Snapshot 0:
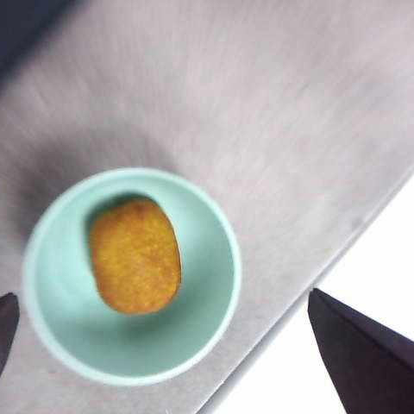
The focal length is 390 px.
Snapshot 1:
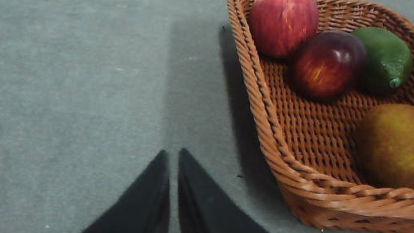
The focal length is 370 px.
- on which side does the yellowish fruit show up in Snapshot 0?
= left
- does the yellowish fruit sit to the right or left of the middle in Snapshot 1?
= right
